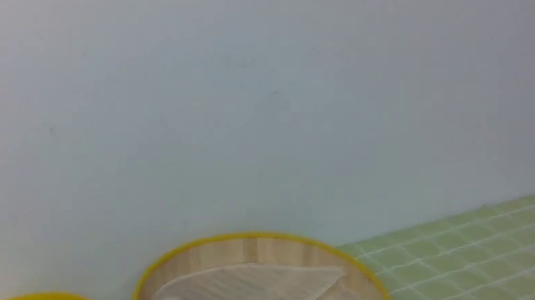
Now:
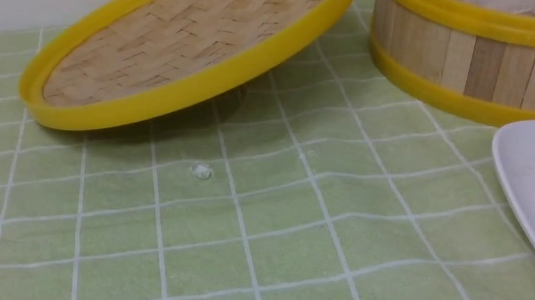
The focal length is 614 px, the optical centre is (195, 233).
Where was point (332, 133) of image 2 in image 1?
out of view
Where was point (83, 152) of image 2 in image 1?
out of view
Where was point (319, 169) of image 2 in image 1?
out of view
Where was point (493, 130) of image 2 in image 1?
out of view
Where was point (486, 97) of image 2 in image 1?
out of view
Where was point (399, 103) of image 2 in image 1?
out of view
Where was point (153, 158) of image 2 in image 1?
out of view
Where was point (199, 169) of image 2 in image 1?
out of view
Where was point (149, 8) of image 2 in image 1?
out of view
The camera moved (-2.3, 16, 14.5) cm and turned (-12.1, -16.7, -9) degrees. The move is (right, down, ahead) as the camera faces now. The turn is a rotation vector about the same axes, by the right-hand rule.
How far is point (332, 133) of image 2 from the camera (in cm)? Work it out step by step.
In image 1: out of view, so can't triangulate
Estimated depth ≈ 41.8 cm
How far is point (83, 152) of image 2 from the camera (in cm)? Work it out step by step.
In image 1: out of view, so can't triangulate
Estimated depth ≈ 42.6 cm
